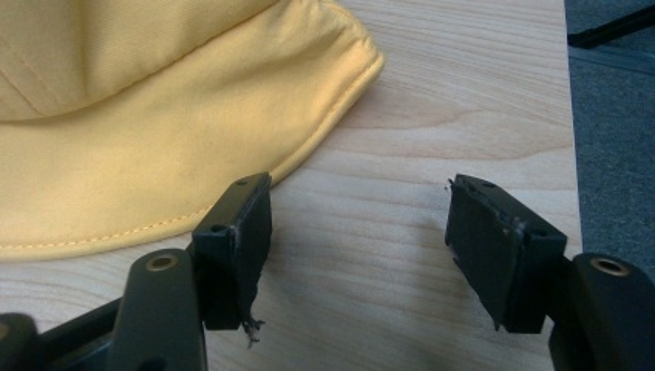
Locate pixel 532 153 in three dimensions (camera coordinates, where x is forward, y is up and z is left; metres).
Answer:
(0.124, 0.012, -0.076)

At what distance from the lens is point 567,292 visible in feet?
0.205

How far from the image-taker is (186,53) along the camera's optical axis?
9.7 centimetres

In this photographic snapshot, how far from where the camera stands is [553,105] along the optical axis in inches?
5.35

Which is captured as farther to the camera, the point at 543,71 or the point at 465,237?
the point at 543,71

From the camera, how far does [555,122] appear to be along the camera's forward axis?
5.19 inches

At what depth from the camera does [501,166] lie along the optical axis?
12.2 cm

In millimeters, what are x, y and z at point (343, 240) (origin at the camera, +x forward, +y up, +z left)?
(108, -18, -5)

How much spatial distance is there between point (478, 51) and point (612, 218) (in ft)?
2.799

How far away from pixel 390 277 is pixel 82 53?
0.339 ft

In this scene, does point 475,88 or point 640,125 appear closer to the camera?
point 475,88

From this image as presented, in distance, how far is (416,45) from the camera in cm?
15.5

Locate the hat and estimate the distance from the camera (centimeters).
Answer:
(153, 108), 10.1 centimeters

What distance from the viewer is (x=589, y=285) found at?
5.8cm

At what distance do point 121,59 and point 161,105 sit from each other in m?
0.016

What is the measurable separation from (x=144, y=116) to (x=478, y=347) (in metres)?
0.117

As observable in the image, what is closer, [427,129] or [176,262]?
[176,262]

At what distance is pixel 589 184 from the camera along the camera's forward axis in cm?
80.3
